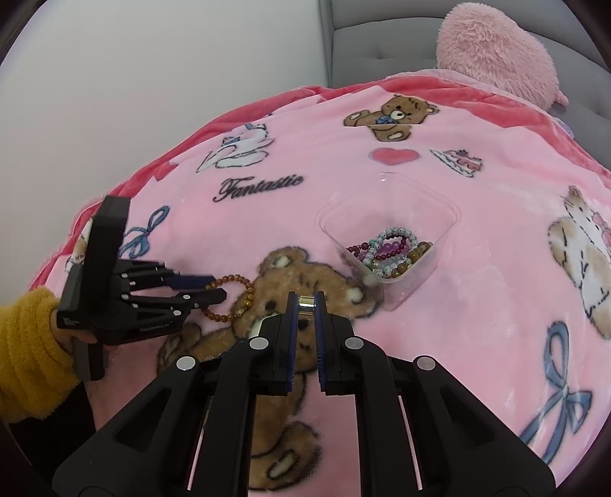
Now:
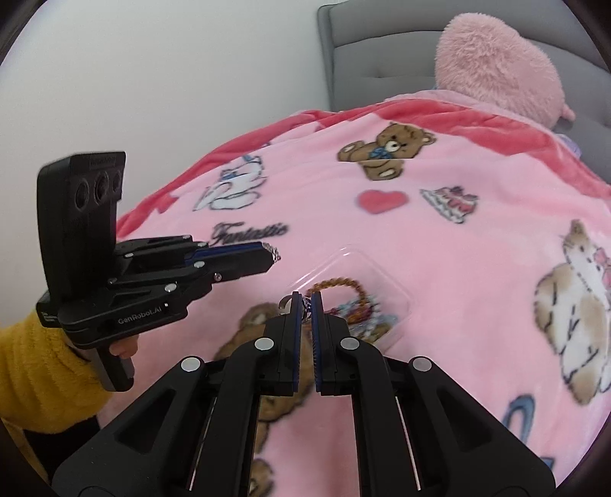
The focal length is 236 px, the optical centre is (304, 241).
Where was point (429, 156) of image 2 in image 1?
[434, 124]
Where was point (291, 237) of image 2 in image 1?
[307, 186]
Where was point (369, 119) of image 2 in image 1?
[374, 91]
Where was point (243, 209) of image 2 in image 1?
[251, 166]
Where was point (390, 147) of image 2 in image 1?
[395, 116]
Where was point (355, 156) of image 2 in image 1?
[362, 122]
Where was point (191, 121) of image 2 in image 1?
[190, 93]
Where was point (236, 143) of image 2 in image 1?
[237, 113]
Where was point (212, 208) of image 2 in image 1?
[218, 166]
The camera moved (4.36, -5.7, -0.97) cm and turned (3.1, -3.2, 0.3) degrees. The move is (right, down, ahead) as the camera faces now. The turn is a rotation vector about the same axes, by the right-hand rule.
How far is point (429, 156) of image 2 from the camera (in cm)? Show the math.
In image 1: (434, 124)
Lens distortion: too large to triangulate
Estimated depth ≈ 39.9 cm
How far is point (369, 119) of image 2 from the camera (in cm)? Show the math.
In image 1: (374, 91)
Lens distortion: too large to triangulate
Estimated depth ≈ 51.9 cm
